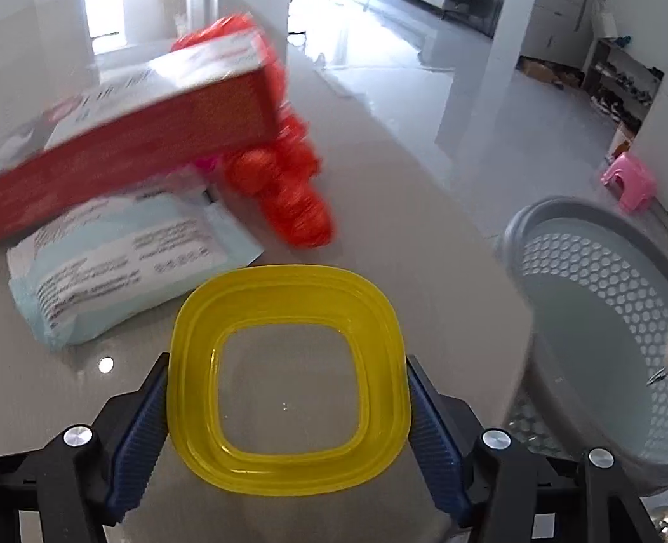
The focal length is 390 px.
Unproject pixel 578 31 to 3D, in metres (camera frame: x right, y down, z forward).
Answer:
(2.486, -2.278, 2.702)

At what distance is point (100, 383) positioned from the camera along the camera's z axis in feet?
0.443

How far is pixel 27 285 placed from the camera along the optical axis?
5.38 inches

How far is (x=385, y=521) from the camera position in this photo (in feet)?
0.400

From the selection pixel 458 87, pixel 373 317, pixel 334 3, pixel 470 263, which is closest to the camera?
pixel 373 317

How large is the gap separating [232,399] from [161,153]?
11.0 centimetres

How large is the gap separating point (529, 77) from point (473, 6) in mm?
1444

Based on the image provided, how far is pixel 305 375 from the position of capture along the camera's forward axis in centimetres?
15.5

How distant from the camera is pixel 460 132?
186.5 centimetres

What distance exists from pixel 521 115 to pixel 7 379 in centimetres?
270.0

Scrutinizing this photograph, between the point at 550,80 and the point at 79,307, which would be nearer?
the point at 79,307

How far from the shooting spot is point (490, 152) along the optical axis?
1.788 meters

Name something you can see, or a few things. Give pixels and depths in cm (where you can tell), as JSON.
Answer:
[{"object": "red mesh bag", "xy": [287, 191]}, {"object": "yellow square plastic lid", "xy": [287, 380], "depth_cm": 15.3}, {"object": "pale blue wipes pack", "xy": [122, 267], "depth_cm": 14.6}, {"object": "red carton", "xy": [110, 160], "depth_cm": 14.8}]

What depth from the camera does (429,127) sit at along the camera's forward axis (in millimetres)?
1839

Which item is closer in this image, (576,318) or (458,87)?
(576,318)

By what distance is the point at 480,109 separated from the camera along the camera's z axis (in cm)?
210.4

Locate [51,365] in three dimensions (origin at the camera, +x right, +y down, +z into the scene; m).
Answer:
(-0.122, 0.043, 0.134)

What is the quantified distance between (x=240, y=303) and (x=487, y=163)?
1840 millimetres
